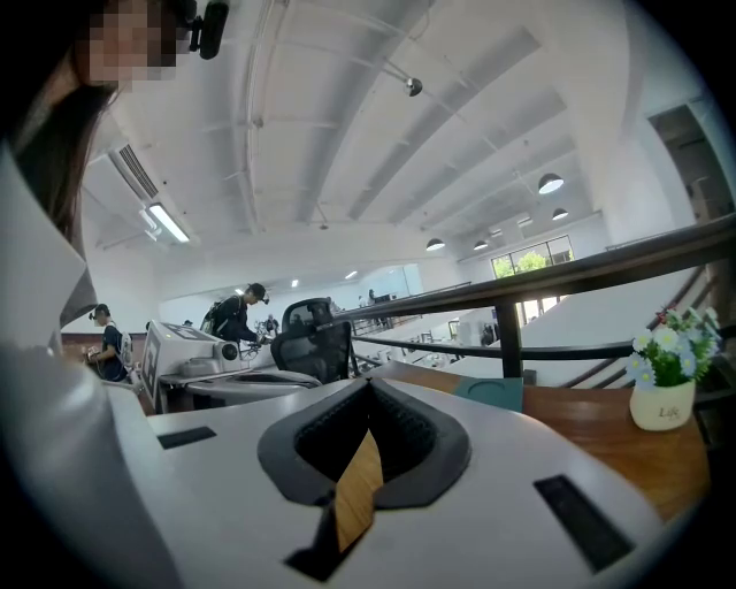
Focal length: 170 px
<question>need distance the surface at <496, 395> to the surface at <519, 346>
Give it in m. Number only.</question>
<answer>0.24</answer>
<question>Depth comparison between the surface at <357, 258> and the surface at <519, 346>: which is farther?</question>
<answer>surface at <357, 258></answer>
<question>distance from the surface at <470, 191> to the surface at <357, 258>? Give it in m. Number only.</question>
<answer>3.50</answer>
